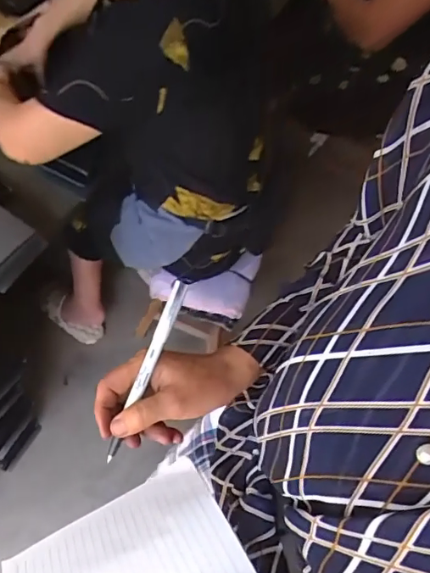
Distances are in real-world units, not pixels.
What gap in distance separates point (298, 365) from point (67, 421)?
1.07m

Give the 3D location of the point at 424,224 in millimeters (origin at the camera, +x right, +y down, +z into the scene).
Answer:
(109, -30, 294)

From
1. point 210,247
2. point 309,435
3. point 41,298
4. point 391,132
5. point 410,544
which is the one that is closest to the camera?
point 410,544

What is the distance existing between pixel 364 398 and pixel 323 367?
34 millimetres

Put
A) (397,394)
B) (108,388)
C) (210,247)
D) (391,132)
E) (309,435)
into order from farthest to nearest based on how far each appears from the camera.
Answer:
(210,247)
(108,388)
(391,132)
(309,435)
(397,394)

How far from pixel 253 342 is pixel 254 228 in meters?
0.69

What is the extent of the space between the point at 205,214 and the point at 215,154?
2.750ft

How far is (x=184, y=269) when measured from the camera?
116.2 centimetres

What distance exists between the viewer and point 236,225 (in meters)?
1.10

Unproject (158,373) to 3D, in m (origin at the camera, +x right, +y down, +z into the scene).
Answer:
(-0.047, 0.071, 0.400)

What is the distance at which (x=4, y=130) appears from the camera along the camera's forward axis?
89.4cm

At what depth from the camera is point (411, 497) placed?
0.864 ft

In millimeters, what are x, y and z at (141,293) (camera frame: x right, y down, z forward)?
(-289, 35, 1938)

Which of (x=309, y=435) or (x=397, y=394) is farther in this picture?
(x=309, y=435)

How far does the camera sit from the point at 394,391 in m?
0.28

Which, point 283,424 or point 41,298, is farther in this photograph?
point 41,298

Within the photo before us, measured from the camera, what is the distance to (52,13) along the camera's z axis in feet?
3.98

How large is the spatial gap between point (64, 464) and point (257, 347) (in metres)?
0.97

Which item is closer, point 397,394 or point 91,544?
point 397,394

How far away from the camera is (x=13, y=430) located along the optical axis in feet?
3.65

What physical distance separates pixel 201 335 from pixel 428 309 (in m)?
1.18

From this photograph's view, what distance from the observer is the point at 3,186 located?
1130 mm

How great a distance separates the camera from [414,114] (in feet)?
1.14
